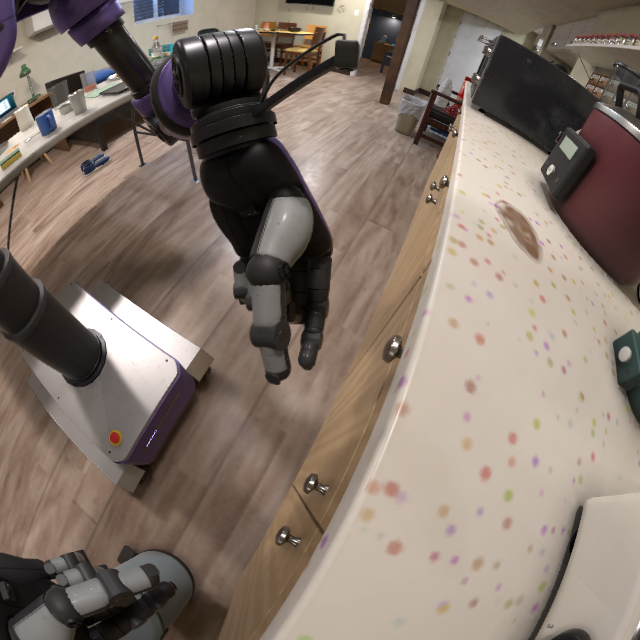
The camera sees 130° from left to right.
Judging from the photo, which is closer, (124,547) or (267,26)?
(124,547)

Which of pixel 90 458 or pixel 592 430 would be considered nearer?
pixel 592 430

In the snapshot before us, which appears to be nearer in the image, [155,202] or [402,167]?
[155,202]

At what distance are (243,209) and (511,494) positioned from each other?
1.123 feet

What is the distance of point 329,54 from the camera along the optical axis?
337.9 centimetres

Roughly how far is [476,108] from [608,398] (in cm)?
84.3

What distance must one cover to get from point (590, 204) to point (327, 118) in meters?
2.770

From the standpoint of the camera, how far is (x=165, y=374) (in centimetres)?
72.4

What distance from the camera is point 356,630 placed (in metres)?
0.080

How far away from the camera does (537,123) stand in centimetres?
48.0

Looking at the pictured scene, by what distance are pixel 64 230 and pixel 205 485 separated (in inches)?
70.45

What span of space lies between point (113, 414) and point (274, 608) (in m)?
0.712

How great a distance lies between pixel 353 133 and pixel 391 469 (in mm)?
2731

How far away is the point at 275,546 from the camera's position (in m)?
0.414

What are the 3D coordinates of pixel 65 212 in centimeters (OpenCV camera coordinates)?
(-181.8, -76.8, 132.8)

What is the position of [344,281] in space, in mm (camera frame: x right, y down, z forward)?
(115, -181, 1317)

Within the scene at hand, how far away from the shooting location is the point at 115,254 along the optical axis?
3.988 ft

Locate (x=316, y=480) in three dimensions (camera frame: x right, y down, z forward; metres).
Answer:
(-0.004, 0.206, 0.323)

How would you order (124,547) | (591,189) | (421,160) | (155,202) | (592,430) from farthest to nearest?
1. (421,160)
2. (155,202)
3. (124,547)
4. (591,189)
5. (592,430)

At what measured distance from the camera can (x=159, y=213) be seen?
1.390 meters

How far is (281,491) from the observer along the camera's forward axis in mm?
852

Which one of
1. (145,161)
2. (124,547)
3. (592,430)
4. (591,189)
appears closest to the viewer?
(592,430)

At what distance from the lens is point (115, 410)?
2.105ft
